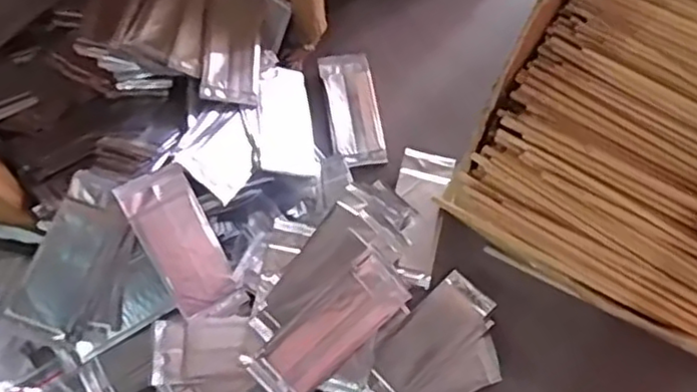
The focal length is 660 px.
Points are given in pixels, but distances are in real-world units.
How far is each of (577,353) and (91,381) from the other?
361 millimetres

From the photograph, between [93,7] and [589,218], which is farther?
[93,7]

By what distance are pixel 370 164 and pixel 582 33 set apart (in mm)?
218

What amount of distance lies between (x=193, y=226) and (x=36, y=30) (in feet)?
0.901

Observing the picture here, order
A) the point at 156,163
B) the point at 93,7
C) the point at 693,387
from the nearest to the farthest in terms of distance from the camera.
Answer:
1. the point at 693,387
2. the point at 156,163
3. the point at 93,7

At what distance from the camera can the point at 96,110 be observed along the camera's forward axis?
2.024 ft

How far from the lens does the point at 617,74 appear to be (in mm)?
522

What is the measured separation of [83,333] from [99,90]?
22.8cm

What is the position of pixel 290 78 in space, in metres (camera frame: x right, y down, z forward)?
(-0.050, -0.109, 0.624)

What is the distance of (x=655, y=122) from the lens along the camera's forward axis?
19.88 inches

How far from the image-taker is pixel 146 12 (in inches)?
23.42

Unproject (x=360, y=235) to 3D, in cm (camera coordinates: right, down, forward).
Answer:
(1.2, 3.1, 52.6)

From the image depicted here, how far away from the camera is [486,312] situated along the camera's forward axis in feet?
1.679

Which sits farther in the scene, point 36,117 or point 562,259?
point 36,117

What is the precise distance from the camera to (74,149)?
0.592m

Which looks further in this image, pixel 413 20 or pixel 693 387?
pixel 413 20

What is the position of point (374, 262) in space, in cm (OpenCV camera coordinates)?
(2.3, 5.2, 52.1)

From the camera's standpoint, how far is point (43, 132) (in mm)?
609

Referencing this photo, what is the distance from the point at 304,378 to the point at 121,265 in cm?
15.8

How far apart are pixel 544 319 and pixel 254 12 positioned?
37.6 centimetres

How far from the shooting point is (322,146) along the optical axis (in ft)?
1.997

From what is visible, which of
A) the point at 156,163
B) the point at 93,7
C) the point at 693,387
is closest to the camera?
the point at 693,387

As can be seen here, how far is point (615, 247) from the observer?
47.8 cm
